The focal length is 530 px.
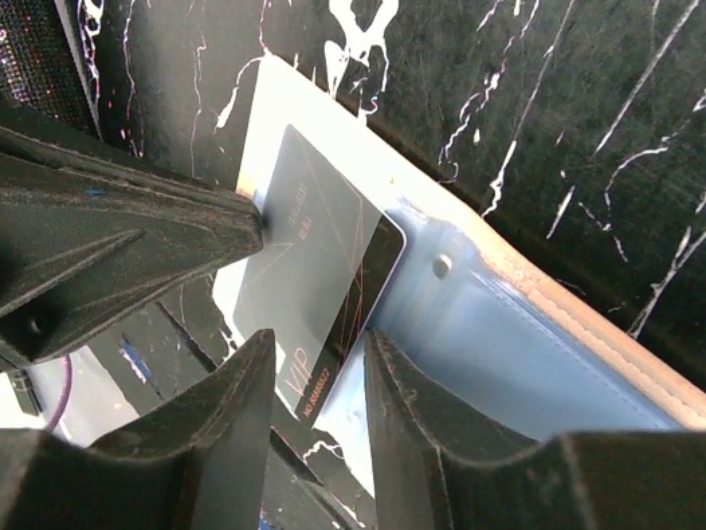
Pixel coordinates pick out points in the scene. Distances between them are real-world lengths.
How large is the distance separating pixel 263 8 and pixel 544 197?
97 millimetres

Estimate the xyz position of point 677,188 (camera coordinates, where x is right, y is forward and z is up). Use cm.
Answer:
(5.5, 9.3, 1.3)

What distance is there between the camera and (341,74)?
0.137 meters

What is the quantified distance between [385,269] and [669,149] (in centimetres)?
6.8

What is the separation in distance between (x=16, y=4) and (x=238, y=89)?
135 mm

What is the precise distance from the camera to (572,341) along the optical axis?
4.26 inches

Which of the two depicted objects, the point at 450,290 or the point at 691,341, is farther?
the point at 450,290

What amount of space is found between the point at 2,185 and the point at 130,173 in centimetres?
3.4

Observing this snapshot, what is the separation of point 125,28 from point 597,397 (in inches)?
8.39

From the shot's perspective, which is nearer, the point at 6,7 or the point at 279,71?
the point at 279,71

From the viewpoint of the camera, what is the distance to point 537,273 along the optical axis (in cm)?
11.1

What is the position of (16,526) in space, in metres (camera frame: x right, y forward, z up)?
(-0.020, 0.029, -0.015)

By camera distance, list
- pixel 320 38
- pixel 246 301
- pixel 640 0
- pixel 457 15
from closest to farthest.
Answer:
1. pixel 640 0
2. pixel 457 15
3. pixel 320 38
4. pixel 246 301

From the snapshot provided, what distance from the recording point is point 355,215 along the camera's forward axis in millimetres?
140

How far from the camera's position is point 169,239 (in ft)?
0.500

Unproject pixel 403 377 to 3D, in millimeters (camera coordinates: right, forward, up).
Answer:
(10, 104, -22)

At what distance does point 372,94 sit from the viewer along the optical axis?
0.132 metres

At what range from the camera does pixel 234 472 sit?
7.9 cm

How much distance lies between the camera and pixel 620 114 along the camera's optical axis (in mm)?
95

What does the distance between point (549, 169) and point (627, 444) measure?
0.082 meters

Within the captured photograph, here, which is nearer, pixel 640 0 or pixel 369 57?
pixel 640 0

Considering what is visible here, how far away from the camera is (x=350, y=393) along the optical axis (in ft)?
0.544

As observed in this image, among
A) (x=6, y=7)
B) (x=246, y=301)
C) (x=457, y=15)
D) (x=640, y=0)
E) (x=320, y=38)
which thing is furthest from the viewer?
(x=6, y=7)
